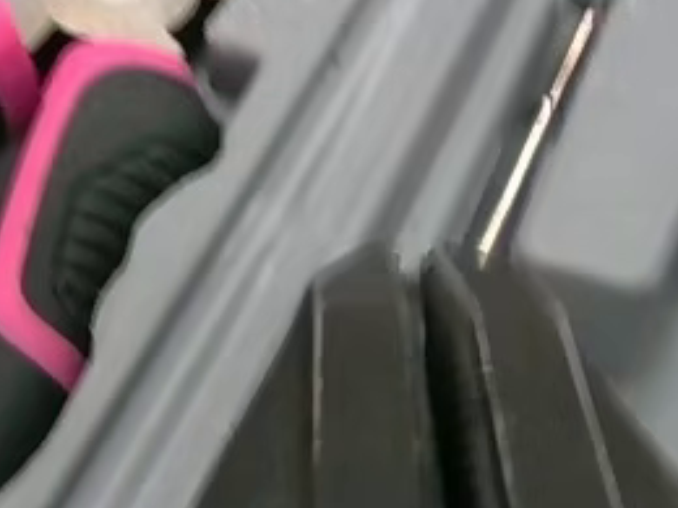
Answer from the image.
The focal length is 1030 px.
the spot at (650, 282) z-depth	107 millimeters
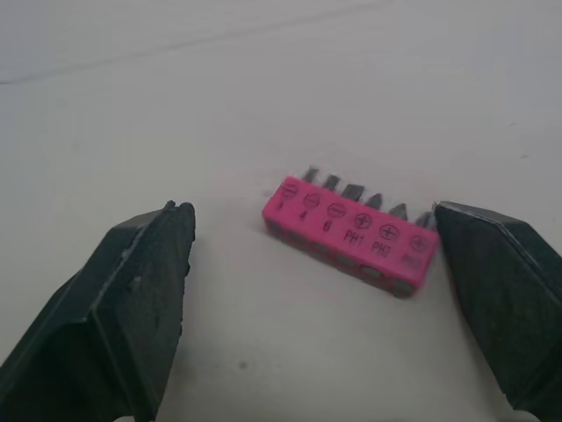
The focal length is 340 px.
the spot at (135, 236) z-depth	66 millimeters
